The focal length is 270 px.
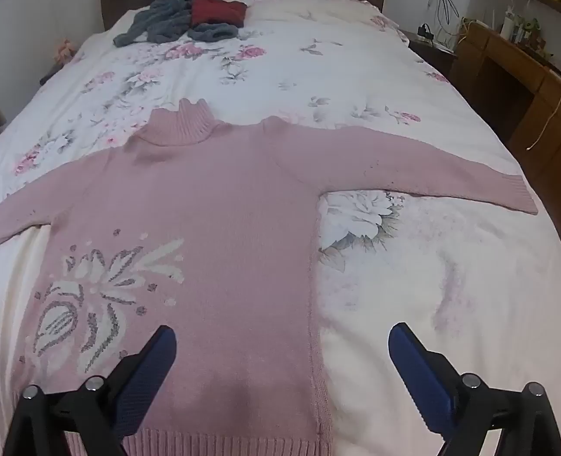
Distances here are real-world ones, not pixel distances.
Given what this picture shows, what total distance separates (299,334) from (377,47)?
1.01 meters

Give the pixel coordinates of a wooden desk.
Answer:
(534,76)

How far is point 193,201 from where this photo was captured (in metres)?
0.37

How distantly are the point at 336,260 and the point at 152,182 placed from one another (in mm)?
312

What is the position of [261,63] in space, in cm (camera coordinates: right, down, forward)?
(-5.4, -46.9, 65.0)

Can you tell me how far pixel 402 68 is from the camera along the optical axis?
69.4 centimetres

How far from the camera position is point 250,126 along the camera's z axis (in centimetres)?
46.5

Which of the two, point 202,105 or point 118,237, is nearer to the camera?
point 118,237

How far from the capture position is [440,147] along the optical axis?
0.44 m

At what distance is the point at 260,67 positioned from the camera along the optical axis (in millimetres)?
631

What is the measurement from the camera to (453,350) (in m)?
0.23

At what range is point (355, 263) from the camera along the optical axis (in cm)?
29.9

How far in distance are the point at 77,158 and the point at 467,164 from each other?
80.3 centimetres

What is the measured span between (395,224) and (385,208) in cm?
2.8

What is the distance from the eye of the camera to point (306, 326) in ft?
0.85

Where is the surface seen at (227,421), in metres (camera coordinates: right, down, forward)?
(-0.053, 0.187, 0.206)

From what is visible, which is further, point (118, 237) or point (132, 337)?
point (118, 237)

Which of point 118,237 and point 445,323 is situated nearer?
point 445,323
